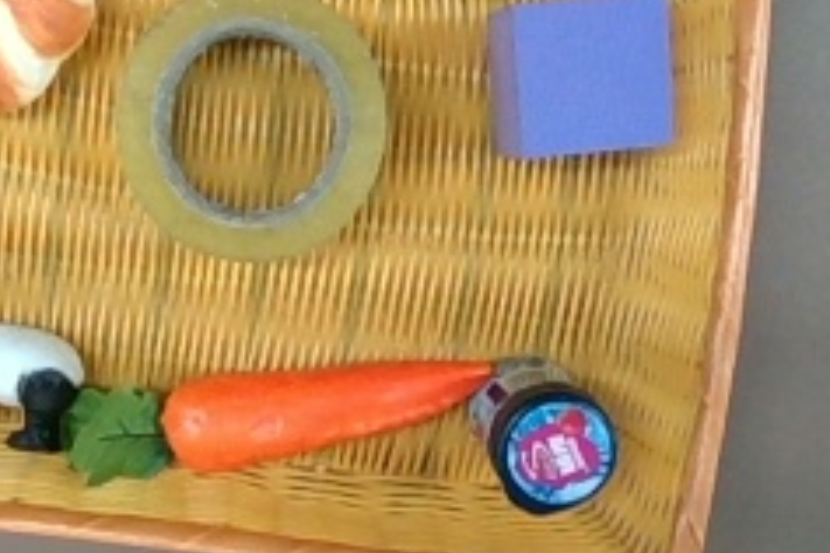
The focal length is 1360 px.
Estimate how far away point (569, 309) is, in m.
0.607
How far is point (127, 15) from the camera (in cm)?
59.7
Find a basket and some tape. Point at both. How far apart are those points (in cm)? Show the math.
Basket: pixel (604, 260), depth ≈ 60.2 cm
Tape: pixel (215, 15), depth ≈ 54.5 cm
Difference across the image ≈ 19.6 cm
Depth difference = 60.2 − 54.5 = 5.7 cm
Total distance = √(difference across the image² + depth difference²) = √(19.6² + 5.7²) = 20.4 cm
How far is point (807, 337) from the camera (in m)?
0.613
